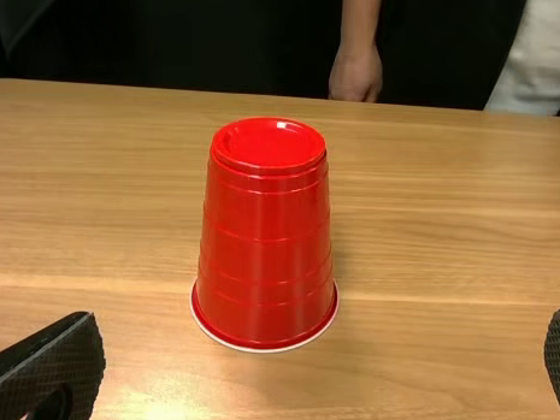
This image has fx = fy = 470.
<question>Checking: how far is the cup at (263,289) from my camera right now? (Unit: cm) Round it.</question>
<answer>26 cm</answer>
<question>Give an estimate of the overall length of the cup at (263,289). (Unit: cm) Round it.</question>
<answer>14 cm</answer>
<question>narrower than 3 cm, the cup at (263,289)? Write 1 for yes and 0 for no.</question>
<answer>0</answer>
